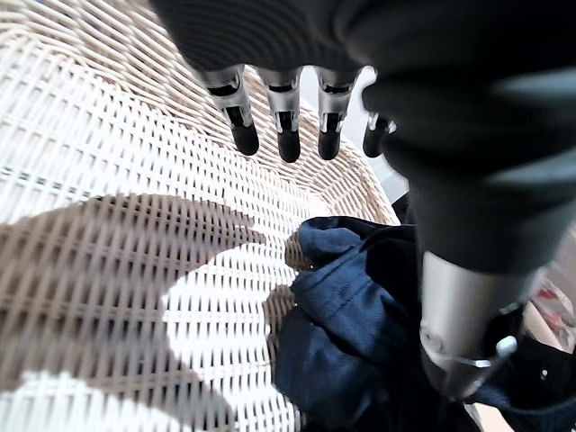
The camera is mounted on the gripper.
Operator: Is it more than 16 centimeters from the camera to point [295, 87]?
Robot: No.
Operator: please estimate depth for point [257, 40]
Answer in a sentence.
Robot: As far as I can tell, point [257, 40] is 7.1 centimeters from the camera.
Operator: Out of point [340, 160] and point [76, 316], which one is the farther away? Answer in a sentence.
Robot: Of the pair point [340, 160] and point [76, 316], the one farther out is point [340, 160].
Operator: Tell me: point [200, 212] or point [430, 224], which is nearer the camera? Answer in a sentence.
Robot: Looking at point [200, 212] and point [430, 224], the camera sits closer to point [430, 224].
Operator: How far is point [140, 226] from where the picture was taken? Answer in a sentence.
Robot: The range from the camera to point [140, 226] is 15.7 centimeters.
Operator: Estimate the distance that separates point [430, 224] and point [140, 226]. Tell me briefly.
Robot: Straight-line distance, point [430, 224] to point [140, 226]: 15.0 centimeters.
